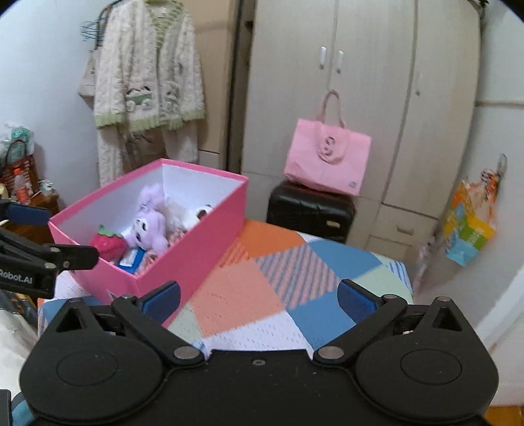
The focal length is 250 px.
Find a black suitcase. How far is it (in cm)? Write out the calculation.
Position in the image: (309, 213)
Endpoints: (268, 199), (353, 221)
Span in the image = sqrt((353 - 268)^2 + (221 - 199)^2) = 88 px
Actual span: about 34.6 cm
Depth = focal length * actual span / span in the image = 250 * 34.6 / 88 = 98.3 cm
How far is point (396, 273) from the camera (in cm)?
41.9
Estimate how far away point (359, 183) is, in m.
0.881
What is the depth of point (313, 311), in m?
0.330
